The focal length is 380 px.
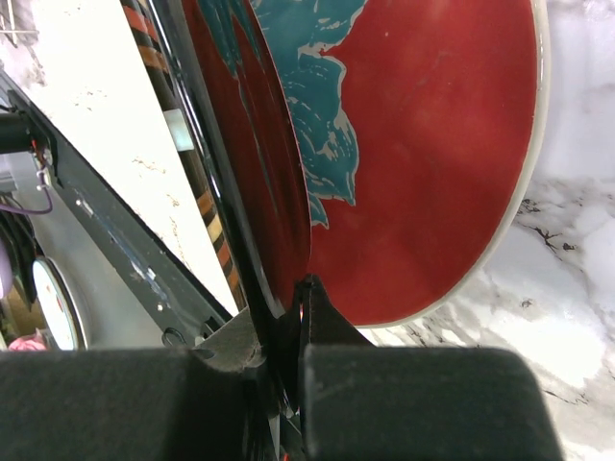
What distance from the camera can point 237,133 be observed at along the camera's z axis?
3.21 inches

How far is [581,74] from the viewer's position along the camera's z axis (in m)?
0.12

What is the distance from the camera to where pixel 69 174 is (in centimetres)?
56.1

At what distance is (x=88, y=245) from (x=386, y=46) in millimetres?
599

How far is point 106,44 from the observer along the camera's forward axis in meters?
0.36

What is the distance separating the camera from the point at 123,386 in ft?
0.11

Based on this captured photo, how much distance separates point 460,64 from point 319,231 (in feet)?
0.32

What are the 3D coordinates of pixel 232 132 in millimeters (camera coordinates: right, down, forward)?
(-16, -21, 78)

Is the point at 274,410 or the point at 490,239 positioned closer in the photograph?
the point at 274,410

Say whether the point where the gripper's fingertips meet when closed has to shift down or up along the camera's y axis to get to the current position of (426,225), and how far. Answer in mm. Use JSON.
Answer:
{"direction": "up", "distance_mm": 23}

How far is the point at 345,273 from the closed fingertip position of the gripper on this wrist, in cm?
4.7

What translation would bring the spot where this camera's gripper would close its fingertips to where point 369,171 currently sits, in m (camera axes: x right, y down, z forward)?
(0.032, -0.047, 0.019)

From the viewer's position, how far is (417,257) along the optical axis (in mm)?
164

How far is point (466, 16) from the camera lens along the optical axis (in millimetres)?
128

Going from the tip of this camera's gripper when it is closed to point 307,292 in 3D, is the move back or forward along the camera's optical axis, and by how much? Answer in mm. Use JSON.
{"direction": "back", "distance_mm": 29}

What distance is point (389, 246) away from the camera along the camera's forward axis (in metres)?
0.17

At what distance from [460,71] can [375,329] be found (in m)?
0.15

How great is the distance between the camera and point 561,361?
0.511ft

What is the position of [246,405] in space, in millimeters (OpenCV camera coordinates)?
(-10, 28, 61)

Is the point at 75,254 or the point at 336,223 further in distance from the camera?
the point at 75,254

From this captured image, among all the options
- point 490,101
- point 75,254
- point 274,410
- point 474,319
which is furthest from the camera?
point 75,254

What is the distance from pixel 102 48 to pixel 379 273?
35.8 cm

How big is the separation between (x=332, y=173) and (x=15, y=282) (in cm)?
94.2

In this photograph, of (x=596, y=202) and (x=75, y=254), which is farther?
(x=75, y=254)

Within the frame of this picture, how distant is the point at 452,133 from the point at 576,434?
0.459ft

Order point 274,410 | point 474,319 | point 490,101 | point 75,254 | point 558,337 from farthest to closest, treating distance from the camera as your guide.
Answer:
1. point 75,254
2. point 474,319
3. point 558,337
4. point 490,101
5. point 274,410

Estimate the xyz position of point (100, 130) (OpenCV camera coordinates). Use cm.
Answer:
(-23.9, -11.7, 42.6)
